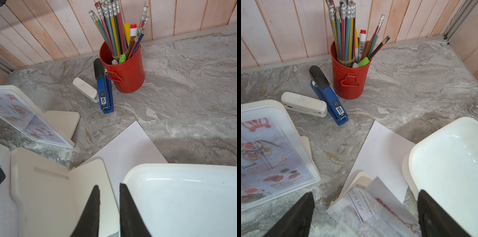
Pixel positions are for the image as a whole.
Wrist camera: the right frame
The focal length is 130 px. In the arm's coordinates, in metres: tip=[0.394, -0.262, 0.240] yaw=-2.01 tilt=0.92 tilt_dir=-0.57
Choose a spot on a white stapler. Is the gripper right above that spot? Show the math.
White stapler: pixel (304, 104)
Where the gripper would land: (348, 190)
Error right in the picture ≈ -0.113 m
Error up in the picture ≈ 0.167 m
Picture right, in the arm's axes = (cos(yaw), sin(yaw)) = (cos(-2.01), sin(-2.01)) = (-0.425, -0.905)
Picture up, in the arm's axes = (-sin(yaw), cos(yaw)) = (0.905, -0.425)
Move = error right * picture right + error up * picture up = -0.113 * (-0.425, -0.905) + 0.167 * (0.905, -0.425) = (0.199, 0.031) m
Target = tip + move = (0.394, -0.262) + (0.199, 0.031) = (0.593, -0.231) m
Length of the move = sqrt(0.199^2 + 0.031^2) = 0.201 m
Lined up (within 0.02 m)? 0.201 >= 0.02, so no
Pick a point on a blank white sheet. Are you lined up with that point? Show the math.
Blank white sheet: pixel (380, 156)
Where the gripper would land: (348, 190)
Error right in the picture ≈ 0.075 m
Error up in the picture ≈ 0.071 m
Picture right, in the arm's axes = (cos(yaw), sin(yaw)) = (cos(-2.01), sin(-2.01)) = (-0.425, -0.905)
Picture up, in the arm's axes = (-sin(yaw), cos(yaw)) = (0.905, -0.425)
Move = error right * picture right + error up * picture up = 0.075 * (-0.425, -0.905) + 0.071 * (0.905, -0.425) = (0.032, -0.098) m
Target = tip + move = (0.394, -0.262) + (0.032, -0.098) = (0.426, -0.360) m
Length of the move = sqrt(0.032^2 + (-0.098)^2) = 0.103 m
Lined up (within 0.02 m)? 0.103 >= 0.02, so no
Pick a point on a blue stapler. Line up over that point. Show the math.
Blue stapler: pixel (328, 96)
Where the gripper would land: (348, 190)
Error right in the picture ≈ -0.060 m
Error up in the picture ≈ 0.188 m
Picture right, in the arm's axes = (cos(yaw), sin(yaw)) = (cos(-2.01), sin(-2.01)) = (-0.425, -0.905)
Picture up, in the arm's axes = (-sin(yaw), cos(yaw)) = (0.905, -0.425)
Move = error right * picture right + error up * picture up = -0.060 * (-0.425, -0.905) + 0.188 * (0.905, -0.425) = (0.196, -0.026) m
Target = tip + move = (0.394, -0.262) + (0.196, -0.026) = (0.590, -0.288) m
Length of the move = sqrt(0.196^2 + (-0.026)^2) = 0.198 m
Already lined up (within 0.02 m)? 0.198 >= 0.02, so no
